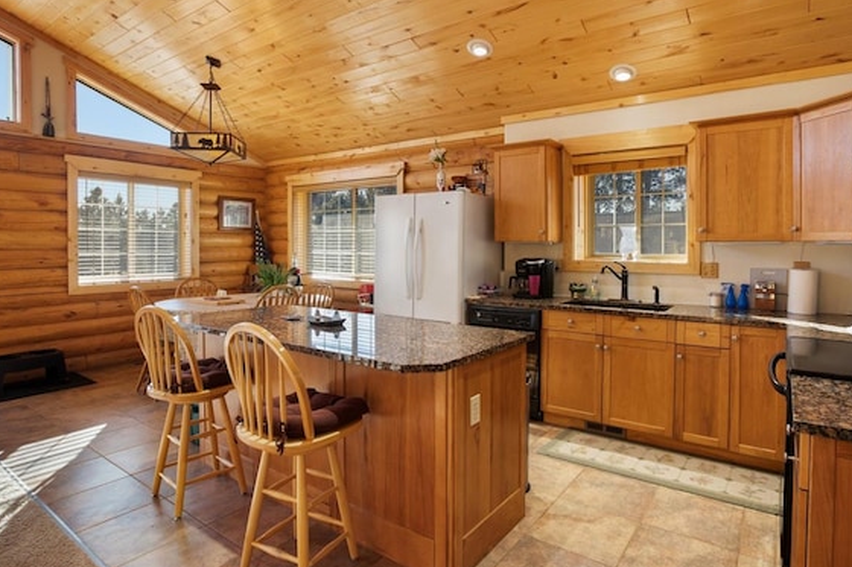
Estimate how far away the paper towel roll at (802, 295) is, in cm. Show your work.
Opposite edges: (803, 268), (802, 316)
Real size ≈ 30.4 cm
Size in the image = √((803 − 802)² + (316 − 268)²) = 48 px
Focal length ≈ 490 px
Distance from the camera = focal length × real size / size in the image = 490 × 30.4 / 48 = 310.3 cm
